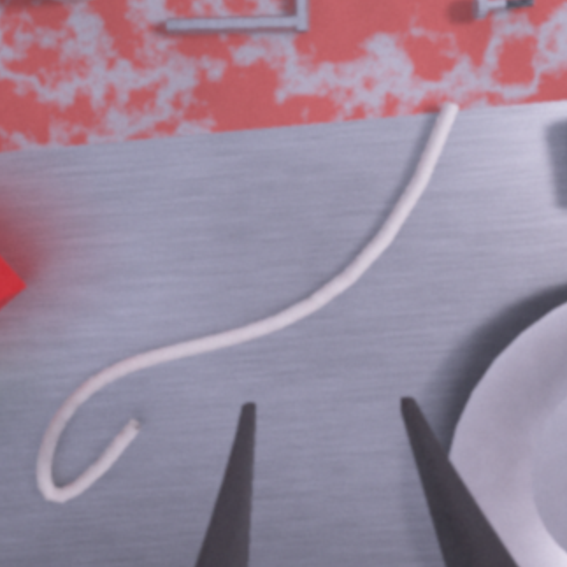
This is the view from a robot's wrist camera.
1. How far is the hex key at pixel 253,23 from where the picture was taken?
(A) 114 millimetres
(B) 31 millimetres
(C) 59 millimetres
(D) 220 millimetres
D
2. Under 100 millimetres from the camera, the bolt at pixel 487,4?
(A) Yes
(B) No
B
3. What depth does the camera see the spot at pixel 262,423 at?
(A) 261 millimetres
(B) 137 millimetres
A
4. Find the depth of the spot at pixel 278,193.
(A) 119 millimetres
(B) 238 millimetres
B
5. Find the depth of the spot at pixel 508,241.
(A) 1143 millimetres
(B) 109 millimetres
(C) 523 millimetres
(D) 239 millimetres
D
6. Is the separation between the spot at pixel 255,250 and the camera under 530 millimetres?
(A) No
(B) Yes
B
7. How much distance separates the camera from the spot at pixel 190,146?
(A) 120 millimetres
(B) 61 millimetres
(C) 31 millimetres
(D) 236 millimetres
D
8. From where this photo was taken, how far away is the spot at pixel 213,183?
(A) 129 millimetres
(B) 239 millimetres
B
